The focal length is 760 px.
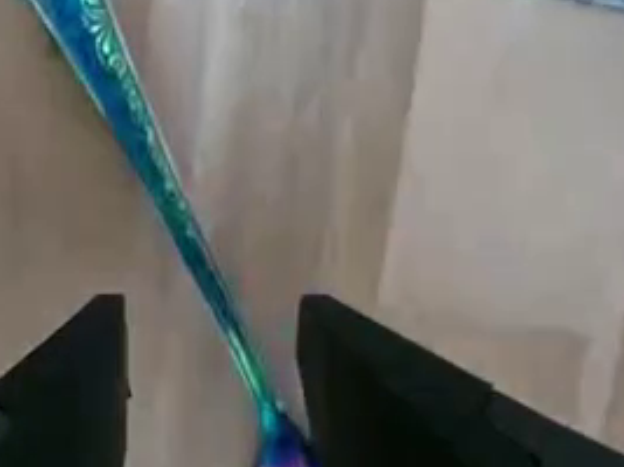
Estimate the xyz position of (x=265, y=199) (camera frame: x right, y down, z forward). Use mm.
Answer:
(-8, -6, 125)

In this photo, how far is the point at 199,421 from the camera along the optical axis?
0.129m

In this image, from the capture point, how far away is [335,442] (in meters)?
0.095

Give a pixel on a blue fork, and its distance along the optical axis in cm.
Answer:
(106,85), 11.3 cm

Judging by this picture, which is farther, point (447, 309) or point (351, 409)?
point (447, 309)

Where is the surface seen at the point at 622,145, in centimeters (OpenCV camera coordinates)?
(5.1, -1.5, 14.0)

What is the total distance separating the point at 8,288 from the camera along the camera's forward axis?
0.116 metres

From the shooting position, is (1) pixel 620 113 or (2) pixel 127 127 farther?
(1) pixel 620 113

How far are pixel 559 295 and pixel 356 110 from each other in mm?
49

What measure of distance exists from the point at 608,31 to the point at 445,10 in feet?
0.093

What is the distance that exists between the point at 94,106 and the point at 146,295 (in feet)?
0.105

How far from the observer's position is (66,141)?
4.50 inches

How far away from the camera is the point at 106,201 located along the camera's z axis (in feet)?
0.387

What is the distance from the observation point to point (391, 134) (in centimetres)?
12.9

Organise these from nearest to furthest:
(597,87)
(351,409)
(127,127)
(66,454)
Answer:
1. (66,454)
2. (351,409)
3. (127,127)
4. (597,87)

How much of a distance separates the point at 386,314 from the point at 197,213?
37mm

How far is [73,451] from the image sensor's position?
64mm

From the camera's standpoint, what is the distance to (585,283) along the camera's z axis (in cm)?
14.4
